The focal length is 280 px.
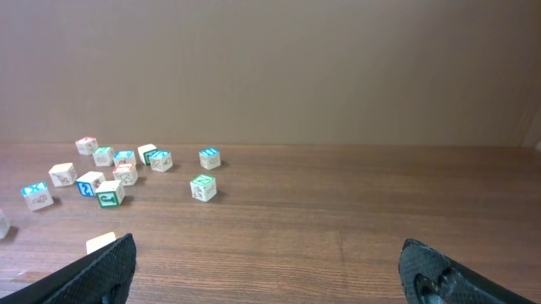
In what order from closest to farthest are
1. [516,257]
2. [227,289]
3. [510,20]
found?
1. [227,289]
2. [516,257]
3. [510,20]

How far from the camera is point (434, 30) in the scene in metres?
0.514

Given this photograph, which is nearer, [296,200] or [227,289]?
[227,289]

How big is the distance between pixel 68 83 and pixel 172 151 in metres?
0.281

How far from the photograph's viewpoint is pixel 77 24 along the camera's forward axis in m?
0.551

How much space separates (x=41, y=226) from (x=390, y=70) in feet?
2.139

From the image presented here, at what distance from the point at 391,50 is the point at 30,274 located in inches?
25.85

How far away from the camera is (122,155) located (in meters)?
0.527

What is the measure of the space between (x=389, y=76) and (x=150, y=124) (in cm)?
53.5

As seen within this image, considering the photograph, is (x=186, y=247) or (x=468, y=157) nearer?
(x=186, y=247)

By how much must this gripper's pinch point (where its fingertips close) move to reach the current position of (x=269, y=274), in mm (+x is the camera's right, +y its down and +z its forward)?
(2, 103, 210)

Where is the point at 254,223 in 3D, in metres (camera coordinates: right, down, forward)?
(-0.018, 0.101, 0.383)

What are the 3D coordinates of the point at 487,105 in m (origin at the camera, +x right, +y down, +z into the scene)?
(0.459, -0.094, 0.568)

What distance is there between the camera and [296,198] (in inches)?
17.02

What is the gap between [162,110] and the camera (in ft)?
2.040

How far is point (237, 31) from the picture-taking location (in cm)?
53.8

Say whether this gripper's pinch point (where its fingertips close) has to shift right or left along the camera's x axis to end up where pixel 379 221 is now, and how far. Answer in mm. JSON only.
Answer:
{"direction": "right", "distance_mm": 154}

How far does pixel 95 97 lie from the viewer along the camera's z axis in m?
0.619

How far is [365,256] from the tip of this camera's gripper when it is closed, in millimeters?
274

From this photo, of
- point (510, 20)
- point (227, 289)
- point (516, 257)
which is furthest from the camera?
point (510, 20)

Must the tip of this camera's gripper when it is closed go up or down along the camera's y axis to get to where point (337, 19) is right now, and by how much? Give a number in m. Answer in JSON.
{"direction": "up", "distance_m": 0.285}

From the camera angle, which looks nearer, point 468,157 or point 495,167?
point 495,167

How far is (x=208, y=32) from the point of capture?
0.542m

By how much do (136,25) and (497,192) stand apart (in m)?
0.714

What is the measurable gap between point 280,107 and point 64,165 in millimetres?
426

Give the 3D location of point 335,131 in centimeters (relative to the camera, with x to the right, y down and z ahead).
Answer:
(15.1, -4.4, 61.6)

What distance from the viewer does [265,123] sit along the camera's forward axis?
62.1 cm
